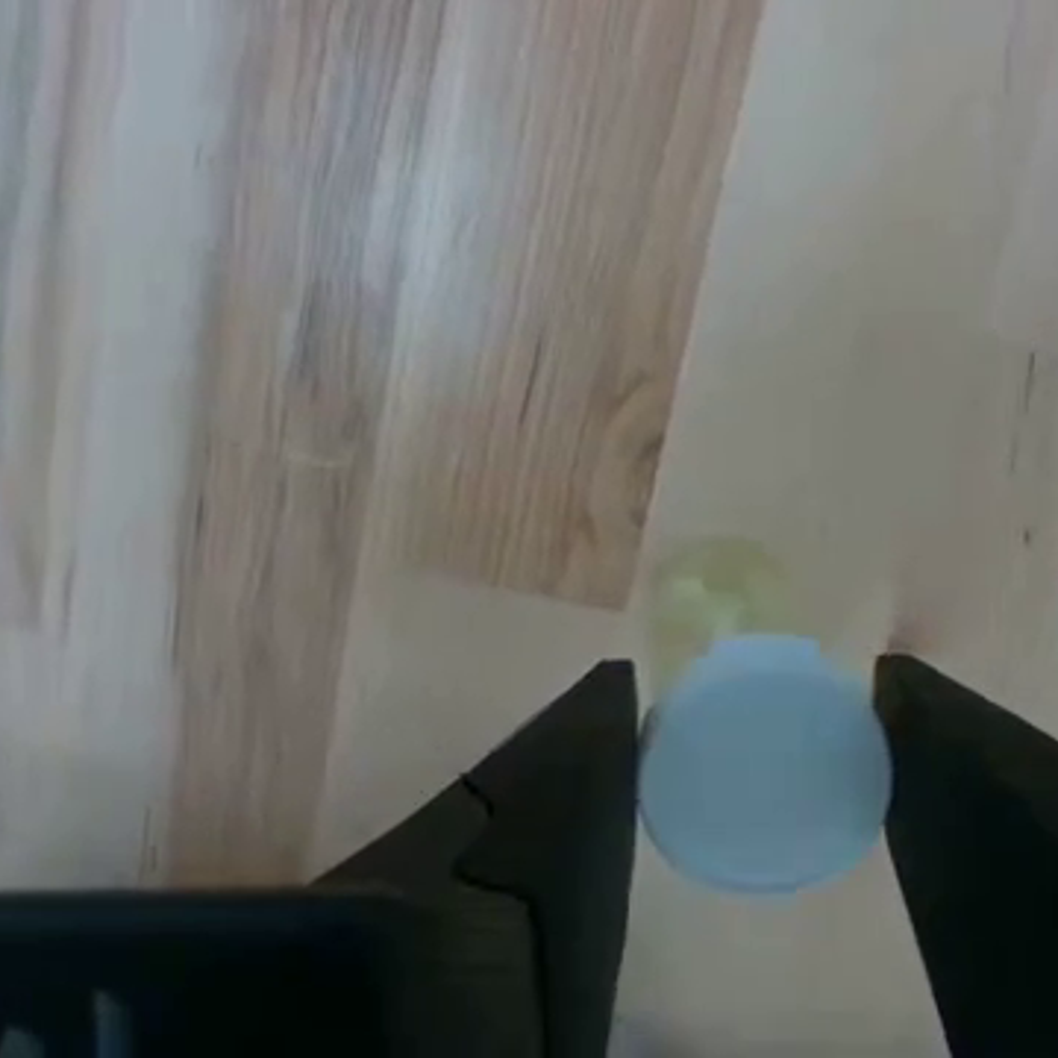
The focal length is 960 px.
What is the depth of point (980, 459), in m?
0.152
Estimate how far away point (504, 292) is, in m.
0.143
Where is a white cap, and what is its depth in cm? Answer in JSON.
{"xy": [762, 780], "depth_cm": 9.3}
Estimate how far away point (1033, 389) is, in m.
0.150
